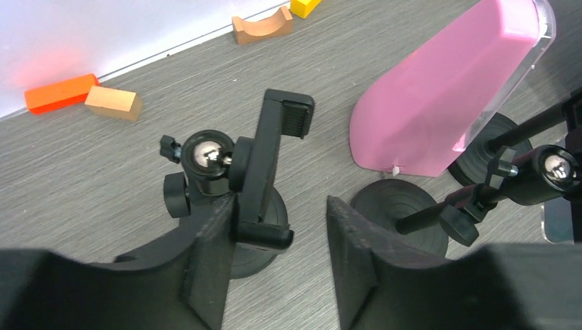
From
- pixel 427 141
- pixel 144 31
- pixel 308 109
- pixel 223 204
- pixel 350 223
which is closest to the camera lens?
pixel 350 223

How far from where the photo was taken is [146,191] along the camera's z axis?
0.333 m

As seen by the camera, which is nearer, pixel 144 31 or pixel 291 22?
pixel 144 31

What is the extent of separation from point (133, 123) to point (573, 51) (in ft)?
2.062

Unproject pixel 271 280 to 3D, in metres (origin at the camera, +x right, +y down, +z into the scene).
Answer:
(-0.021, 0.118, 0.316)

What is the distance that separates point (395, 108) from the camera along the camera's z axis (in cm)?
29.1

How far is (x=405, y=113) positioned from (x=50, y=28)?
0.361 metres

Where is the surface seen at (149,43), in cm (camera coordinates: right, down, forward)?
(-17.9, -15.3, 38.4)

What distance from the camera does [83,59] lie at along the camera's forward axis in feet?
1.157

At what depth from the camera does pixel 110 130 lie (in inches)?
13.83

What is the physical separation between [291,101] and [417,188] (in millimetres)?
252

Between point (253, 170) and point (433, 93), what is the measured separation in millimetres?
184

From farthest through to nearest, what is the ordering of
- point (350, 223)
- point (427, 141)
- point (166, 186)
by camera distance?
1. point (427, 141)
2. point (166, 186)
3. point (350, 223)

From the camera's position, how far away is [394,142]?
12.22 inches

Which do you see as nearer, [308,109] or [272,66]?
[308,109]

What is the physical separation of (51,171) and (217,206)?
30.8 cm

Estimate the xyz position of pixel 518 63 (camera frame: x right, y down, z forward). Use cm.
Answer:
(15.5, -7.0, 21.1)

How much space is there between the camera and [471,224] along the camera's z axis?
20.3 centimetres

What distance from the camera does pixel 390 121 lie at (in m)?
0.299

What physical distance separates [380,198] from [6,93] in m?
0.431

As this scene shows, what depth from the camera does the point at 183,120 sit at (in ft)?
1.195

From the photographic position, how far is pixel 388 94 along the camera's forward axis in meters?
0.298

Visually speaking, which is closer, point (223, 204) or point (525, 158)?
point (223, 204)
